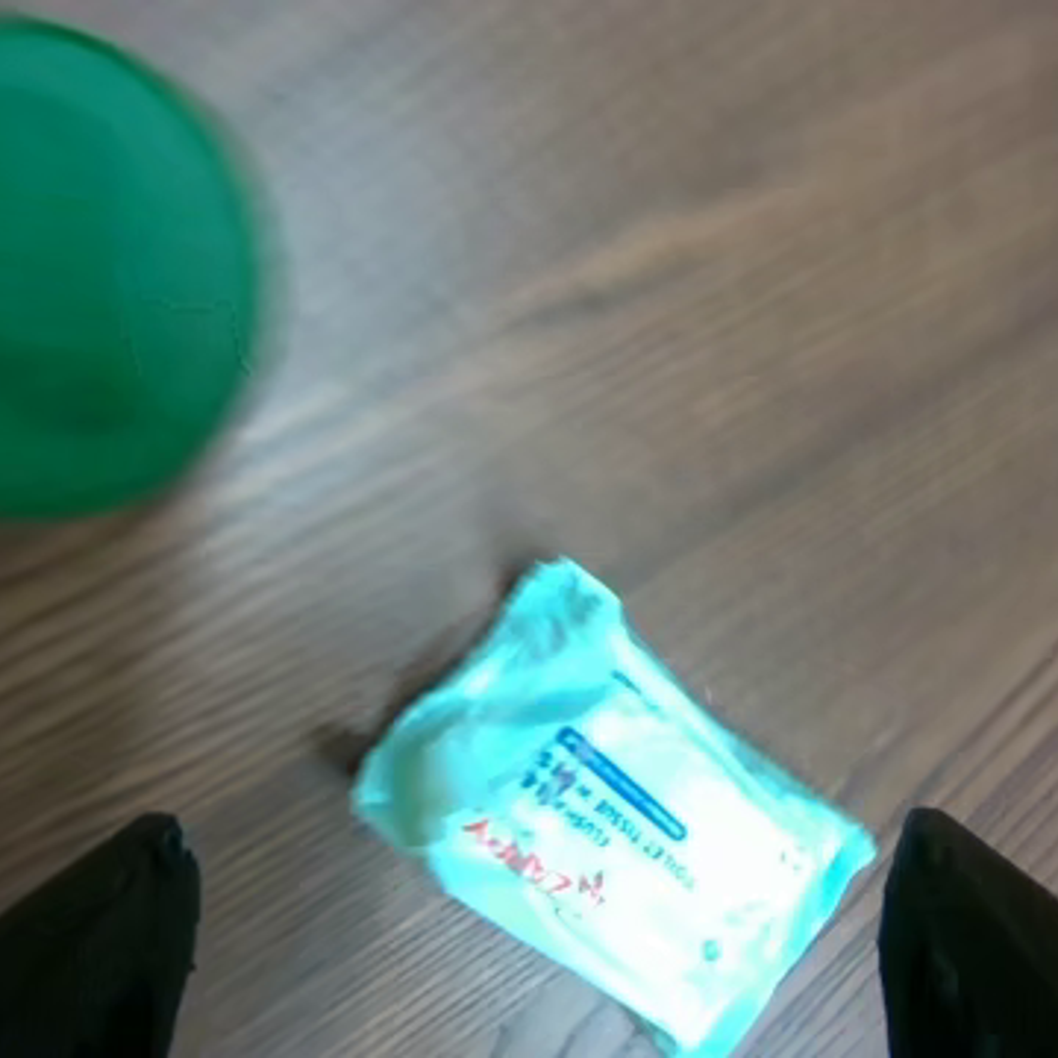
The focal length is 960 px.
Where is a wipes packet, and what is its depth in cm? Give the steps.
Pixel: (595, 818)
Opposite edges: (520, 937), (706, 718)
Apparent size = √((706 - 520)² + (937 - 718)²) = 287 px
Actual size ≈ 6.9 cm
Depth = focal length × actual size / apparent size = 960 × 6.9 / 287 = 23.1 cm
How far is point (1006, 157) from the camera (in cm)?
27.1
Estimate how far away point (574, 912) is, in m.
0.222
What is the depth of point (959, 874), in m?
0.075
